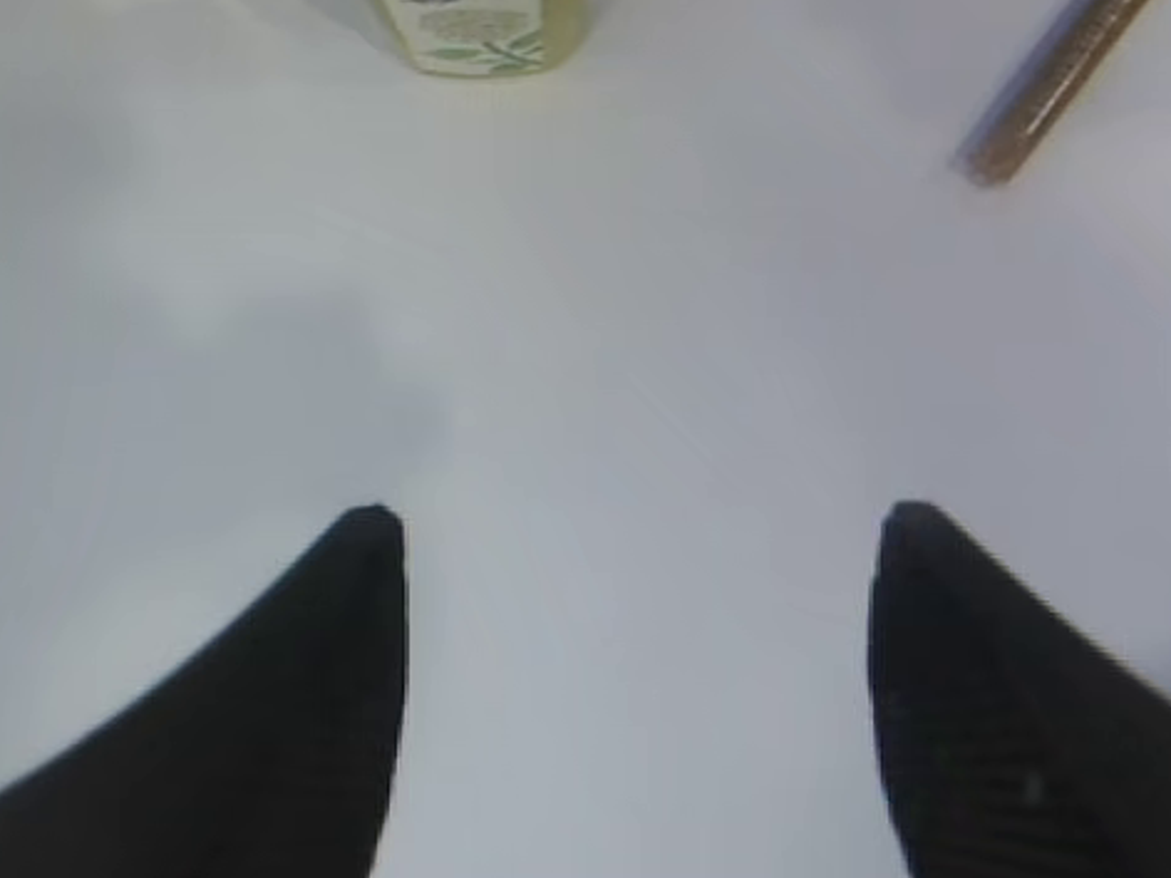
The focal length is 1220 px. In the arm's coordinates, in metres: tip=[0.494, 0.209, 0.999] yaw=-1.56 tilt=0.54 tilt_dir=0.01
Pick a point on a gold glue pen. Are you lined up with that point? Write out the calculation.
Gold glue pen: at (1105, 16)
Spot straight below the gripper: (621, 515)
Offset right in the picture ~ 0.143 m
Offset up in the picture ~ 0.148 m
Picture right, in the arm's axes = (cos(yaw), sin(yaw)) = (cos(-1.56), sin(-1.56)) = (0.011, -1.000)
Picture up, in the arm's axes = (-sin(yaw), cos(yaw)) = (1.000, 0.011)
Move = offset right * picture right + offset up * picture up = 0.143 * (0.011, -1.000) + 0.148 * (1.000, 0.011) = (0.150, -0.141) m
Target = tip + move = (0.494, 0.209) + (0.150, -0.141) = (0.644, 0.068) m
Distance to move = sqrt(0.150**2 + (-0.141)**2) = 0.206 m
Lined up (within 0.02 m)? 0.206 >= 0.02, so no
